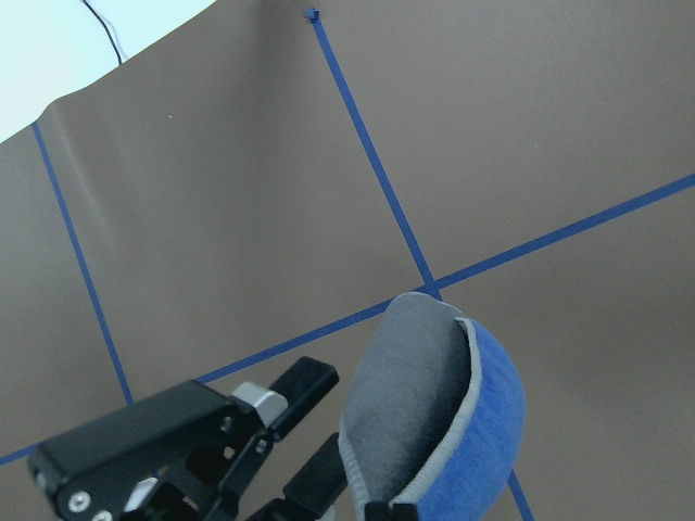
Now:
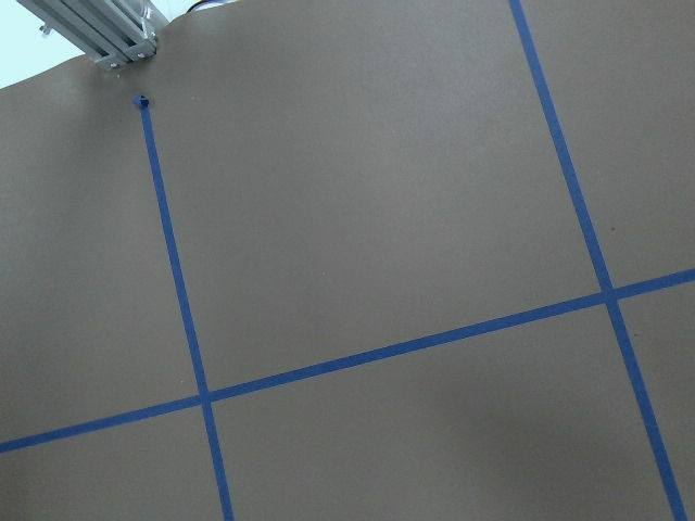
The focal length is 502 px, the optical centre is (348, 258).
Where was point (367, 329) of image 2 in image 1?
[593, 191]
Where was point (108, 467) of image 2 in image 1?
[346, 365]
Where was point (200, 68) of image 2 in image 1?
out of view
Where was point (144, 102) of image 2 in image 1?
[316, 13]
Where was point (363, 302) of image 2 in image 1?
[584, 165]
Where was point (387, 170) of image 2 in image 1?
[589, 27]
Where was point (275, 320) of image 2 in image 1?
[491, 200]
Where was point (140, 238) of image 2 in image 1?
[336, 147]
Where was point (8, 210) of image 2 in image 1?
[199, 147]
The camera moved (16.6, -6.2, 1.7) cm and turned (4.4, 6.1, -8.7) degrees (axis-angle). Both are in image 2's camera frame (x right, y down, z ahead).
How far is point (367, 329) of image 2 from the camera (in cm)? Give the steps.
In image 1: (593, 191)
Lens distortion: small
With the camera's turn undone = (593, 191) rotated by (-4.4, -6.1, 8.7) degrees = (533, 264)
Parallax in x = 533 − 367 = 166 px
Pixels from centre = 533 − 348 = 185 px
Depth = (focal length × move right − pixels from centre × move ahead) ÷ parallax = (502 × 16.6 − 185 × 1.7) ÷ 166 = (8333.2 − 314.5) ÷ 166 = 8018.7 ÷ 166 = 48.3 cm
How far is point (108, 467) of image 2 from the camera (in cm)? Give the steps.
In image 1: (346, 365)
Lens distortion: small
With the camera's turn undone = (346, 365) rotated by (-4.4, -6.1, 8.7) degrees = (272, 401)
Parallax in x = 272 − 108 = 164 px
Pixels from centre = 272 − 348 = -76 px
Depth = (focal length × move right − pixels from centre × move ahead) ÷ parallax = (502 × 16.6 − (-76) × 1.7) ÷ 164 = (8333.2 − (-129.2)) ÷ 164 = 8462.4 ÷ 164 = 51.6 cm
